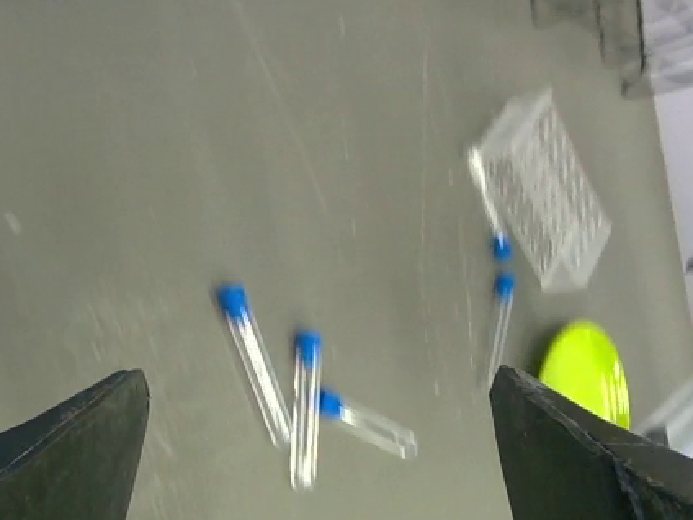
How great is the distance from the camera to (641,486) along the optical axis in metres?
0.081

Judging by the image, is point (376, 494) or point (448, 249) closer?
point (376, 494)

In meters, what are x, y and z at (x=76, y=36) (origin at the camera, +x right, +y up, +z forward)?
(-0.122, 0.100, 0.287)

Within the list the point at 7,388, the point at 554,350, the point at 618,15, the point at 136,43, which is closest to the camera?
the point at 7,388

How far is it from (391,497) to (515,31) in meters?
0.388

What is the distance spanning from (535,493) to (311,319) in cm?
24.9

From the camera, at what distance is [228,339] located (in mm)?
322

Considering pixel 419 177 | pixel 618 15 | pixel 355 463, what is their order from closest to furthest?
pixel 355 463 < pixel 419 177 < pixel 618 15

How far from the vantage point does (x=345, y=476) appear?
0.365 m

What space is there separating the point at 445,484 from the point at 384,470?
0.201 ft

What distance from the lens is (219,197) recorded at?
0.329 metres

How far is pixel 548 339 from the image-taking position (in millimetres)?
533

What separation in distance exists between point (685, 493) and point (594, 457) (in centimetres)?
1.7

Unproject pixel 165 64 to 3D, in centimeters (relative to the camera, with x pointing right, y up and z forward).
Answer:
(-8.9, 9.6, 31.7)

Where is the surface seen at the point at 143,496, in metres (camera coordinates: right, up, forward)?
(-0.093, -0.108, 0.280)

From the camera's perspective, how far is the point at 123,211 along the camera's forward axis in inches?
11.49

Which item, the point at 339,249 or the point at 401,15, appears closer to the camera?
the point at 339,249

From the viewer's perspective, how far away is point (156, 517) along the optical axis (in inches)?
11.15

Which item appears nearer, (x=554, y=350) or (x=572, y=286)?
(x=554, y=350)

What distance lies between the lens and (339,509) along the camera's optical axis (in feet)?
1.174

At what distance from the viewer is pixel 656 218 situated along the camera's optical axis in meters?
0.709

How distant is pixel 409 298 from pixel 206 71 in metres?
0.189

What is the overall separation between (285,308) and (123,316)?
93 mm
